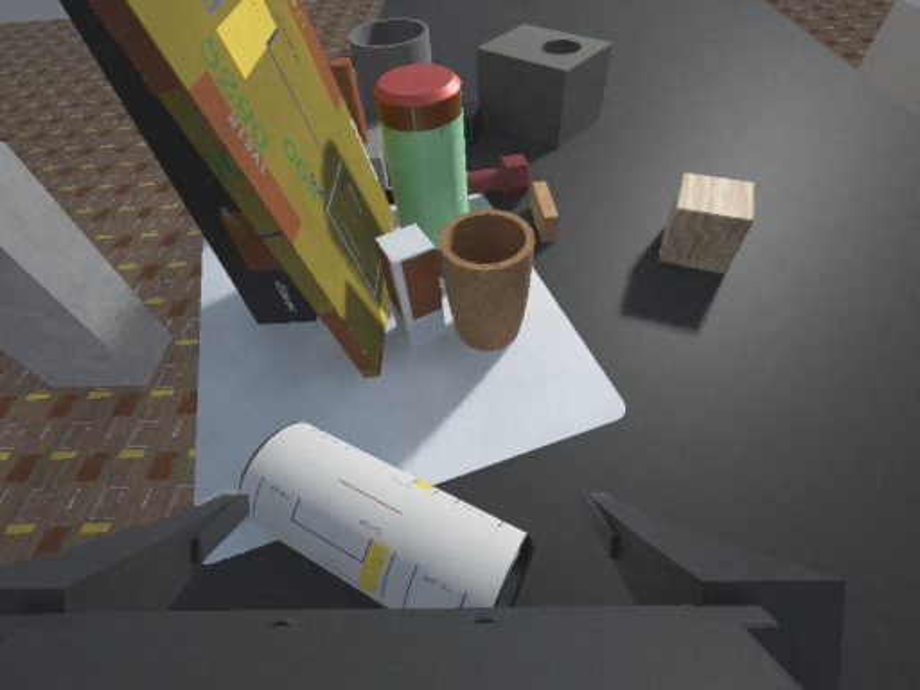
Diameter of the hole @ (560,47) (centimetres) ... 4.0
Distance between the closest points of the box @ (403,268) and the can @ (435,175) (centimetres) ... 3.6
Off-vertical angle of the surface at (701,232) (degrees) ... 0
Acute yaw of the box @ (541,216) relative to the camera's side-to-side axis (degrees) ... 85
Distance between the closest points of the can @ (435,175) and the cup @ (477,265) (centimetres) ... 3.5
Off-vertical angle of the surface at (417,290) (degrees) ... 0
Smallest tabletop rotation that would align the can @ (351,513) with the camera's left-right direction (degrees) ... 28
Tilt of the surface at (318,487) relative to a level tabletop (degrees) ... 6
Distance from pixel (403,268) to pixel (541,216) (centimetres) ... 15.5
